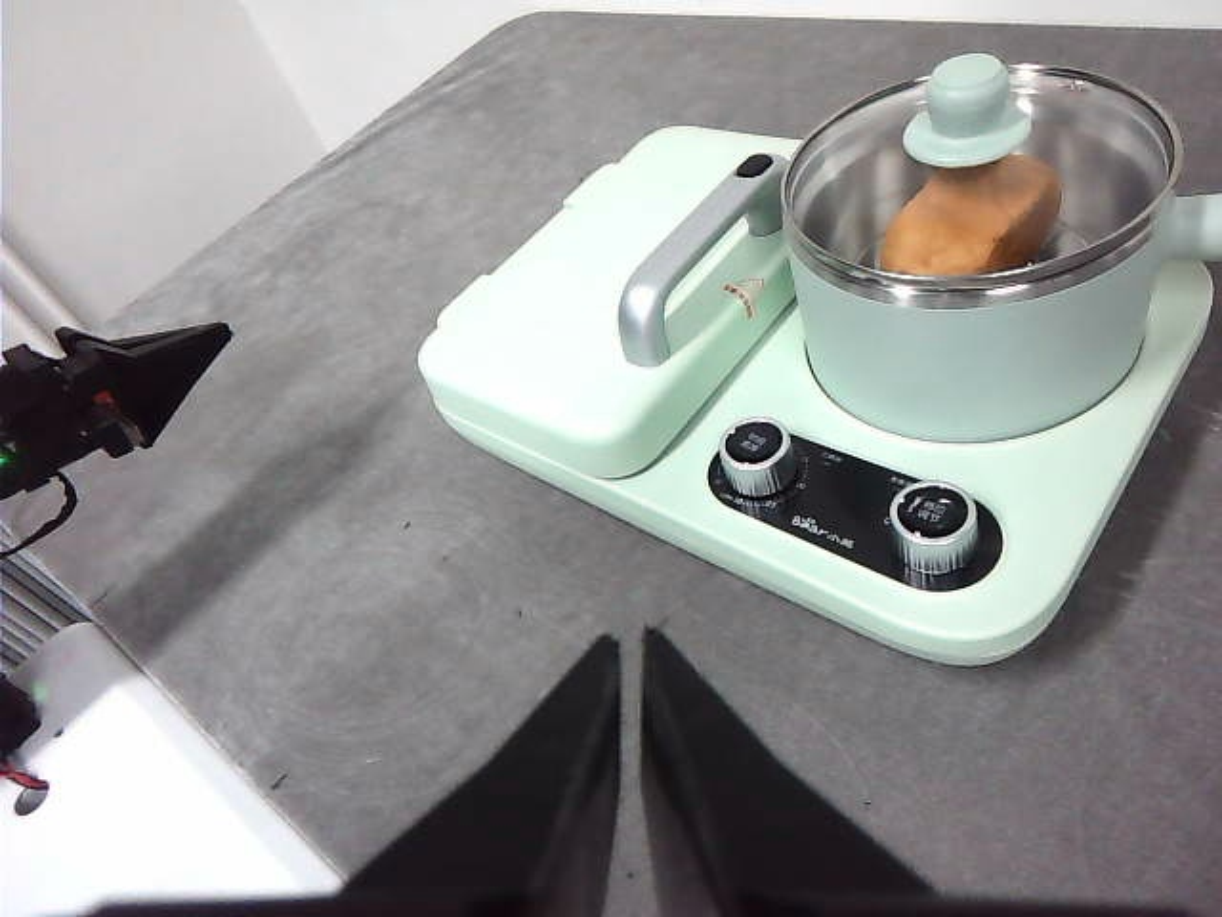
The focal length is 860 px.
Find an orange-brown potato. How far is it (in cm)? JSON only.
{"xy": [982, 218], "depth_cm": 35.8}
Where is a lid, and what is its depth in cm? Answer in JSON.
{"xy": [1110, 142], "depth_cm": 36.5}
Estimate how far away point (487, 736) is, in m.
0.417
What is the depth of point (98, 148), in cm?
134.0
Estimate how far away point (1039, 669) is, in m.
0.364
